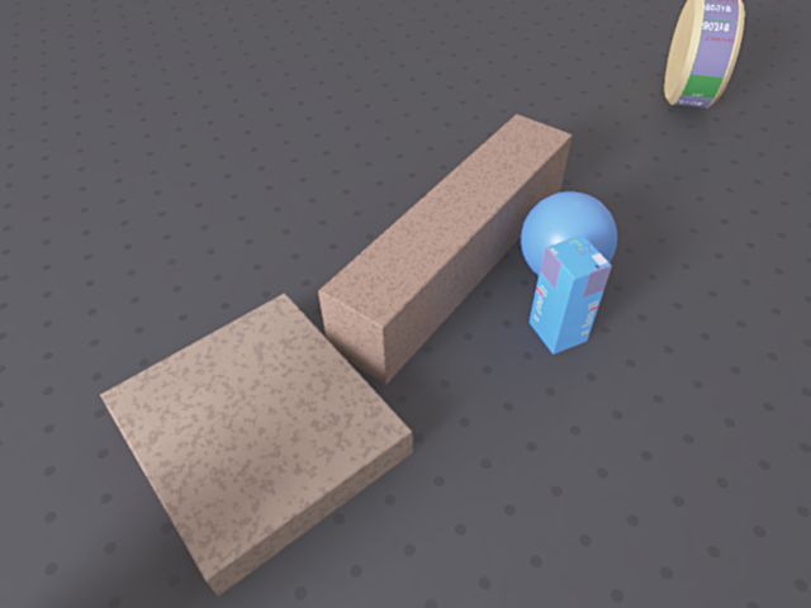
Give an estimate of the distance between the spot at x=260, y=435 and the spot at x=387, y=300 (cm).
9.1
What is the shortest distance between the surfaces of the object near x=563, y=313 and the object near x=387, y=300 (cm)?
4.2
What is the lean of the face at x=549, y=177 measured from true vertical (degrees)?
0
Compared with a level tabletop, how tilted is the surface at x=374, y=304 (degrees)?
0
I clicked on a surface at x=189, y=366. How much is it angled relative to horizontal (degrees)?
0
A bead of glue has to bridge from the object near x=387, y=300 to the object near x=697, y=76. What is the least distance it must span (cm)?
13.7
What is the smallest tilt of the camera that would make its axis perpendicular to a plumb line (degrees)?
49
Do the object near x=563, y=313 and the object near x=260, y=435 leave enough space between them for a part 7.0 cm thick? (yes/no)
yes
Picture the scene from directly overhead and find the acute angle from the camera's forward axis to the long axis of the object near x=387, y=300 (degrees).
38
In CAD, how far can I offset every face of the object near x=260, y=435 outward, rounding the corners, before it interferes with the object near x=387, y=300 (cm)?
0.4
